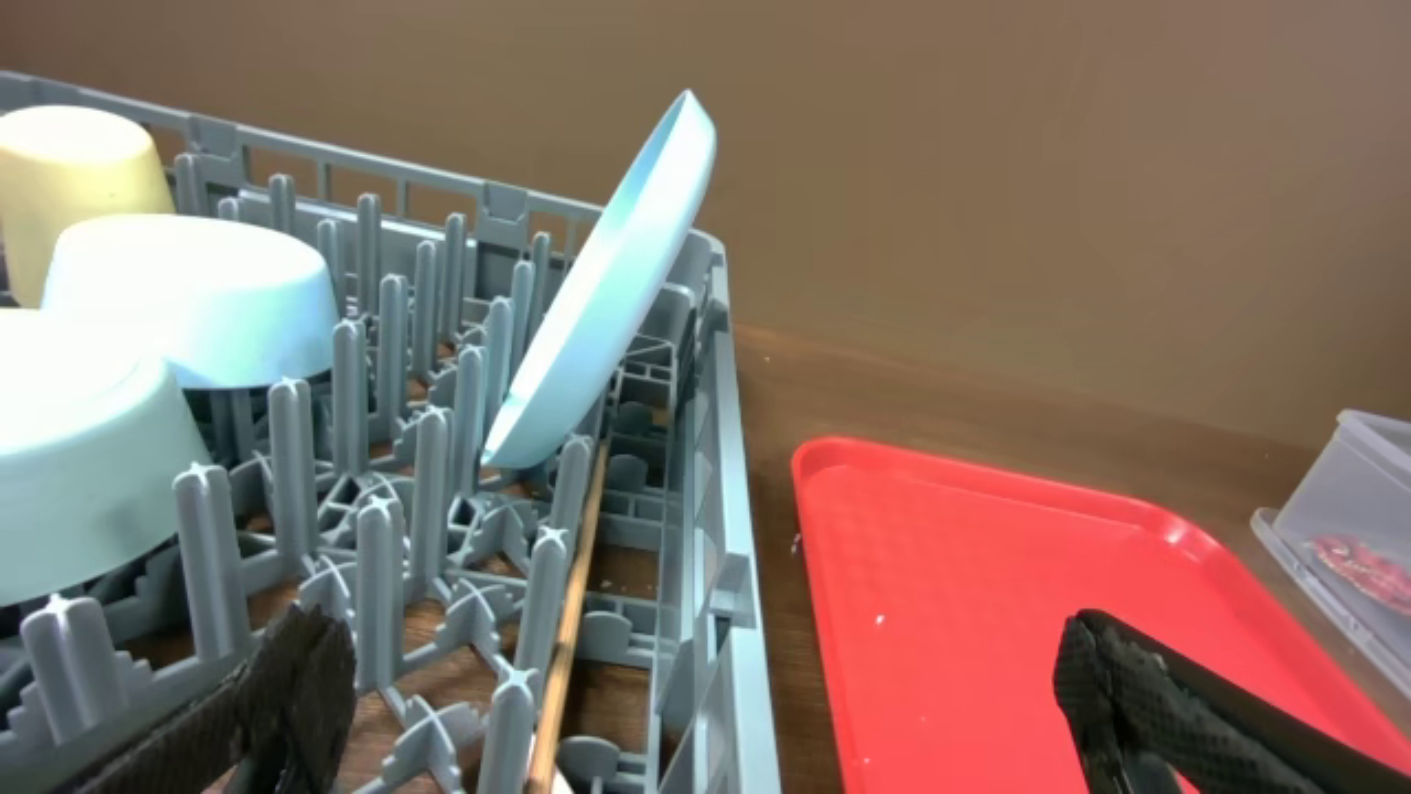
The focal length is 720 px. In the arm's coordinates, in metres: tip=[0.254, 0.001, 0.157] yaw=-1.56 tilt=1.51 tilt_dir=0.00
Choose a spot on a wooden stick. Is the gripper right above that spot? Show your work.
Wooden stick: pixel (556, 684)
Spot straight below the gripper: below the picture
Error right in the picture ≈ -0.018 m
Error up in the picture ≈ 0.087 m
Picture right, in the arm's axes = (cos(yaw), sin(yaw)) = (cos(-1.56), sin(-1.56)) = (0.011, -1.000)
Picture up, in the arm's axes = (-sin(yaw), cos(yaw)) = (1.000, 0.011)
Move = error right · picture right + error up · picture up = -0.018 · (0.011, -1.000) + 0.087 · (1.000, 0.011) = (0.087, 0.019) m
Target = tip + move = (0.254, 0.001) + (0.087, 0.019) = (0.341, 0.020) m
Length of the move = √(0.087² + 0.019²) = 0.089 m
Lined up (within 0.02 m)? 0.089 ≥ 0.02, so no
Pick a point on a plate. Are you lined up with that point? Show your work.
Plate: pixel (596, 316)
Spot straight below the gripper: below the picture
Error right in the picture ≈ -0.031 m
Error up in the picture ≈ 0.152 m
Picture right, in the arm's axes = (cos(yaw), sin(yaw)) = (cos(-1.56), sin(-1.56)) = (0.011, -1.000)
Picture up, in the arm's axes = (-sin(yaw), cos(yaw)) = (1.000, 0.011)
Move = error right · picture right + error up · picture up = -0.031 · (0.011, -1.000) + 0.152 · (1.000, 0.011) = (0.152, 0.033) m
Target = tip + move = (0.254, 0.001) + (0.152, 0.033) = (0.406, 0.034) m
Length of the move = √(0.152² + 0.033²) = 0.156 m
Lined up (within 0.02 m)? 0.156 ≥ 0.02, so no
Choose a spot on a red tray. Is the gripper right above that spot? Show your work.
Red tray: pixel (962, 552)
Spot straight below the gripper: below the picture
Error right in the picture ≈ 0.191 m
Error up in the picture ≈ 0.248 m
Picture right, in the arm's axes = (cos(yaw), sin(yaw)) = (cos(-1.56), sin(-1.56)) = (0.011, -1.000)
Picture up, in the arm's axes = (-sin(yaw), cos(yaw)) = (1.000, 0.011)
Move = error right · picture right + error up · picture up = 0.191 · (0.011, -1.000) + 0.248 · (1.000, 0.011) = (0.250, -0.188) m
Target = tip + move = (0.254, 0.001) + (0.250, -0.188) = (0.504, -0.187) m
Length of the move = √(0.250² + (-0.188)²) = 0.313 m
Lined up (within 0.02 m)? 0.313 ≥ 0.02, so no
